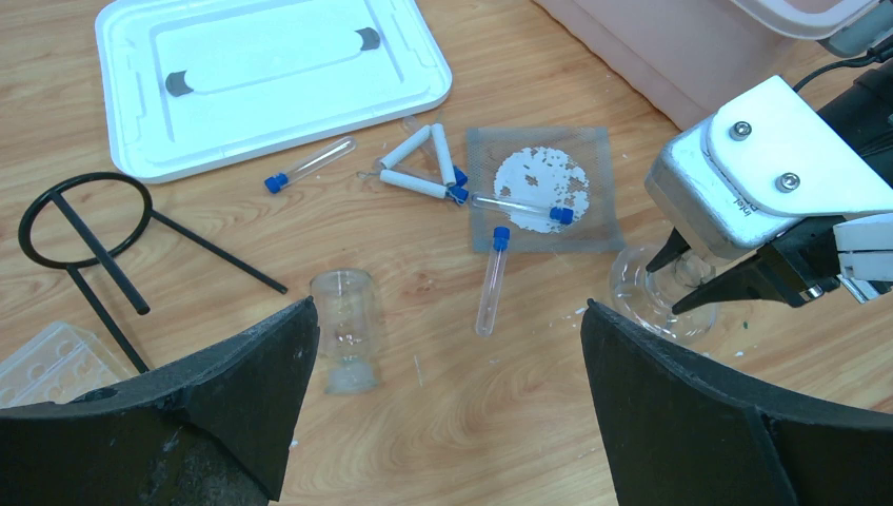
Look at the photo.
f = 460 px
Which direction should the gripper move sideways to line up with the blue cap at (277, 181)? left
Horizontally, does moving the gripper right lead toward the tiny blue-capped tube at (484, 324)? Answer yes or no. yes
Starting from the blue cap at (277, 181), which way in the image do you go to reach the tiny blue-capped tube: up or down? down
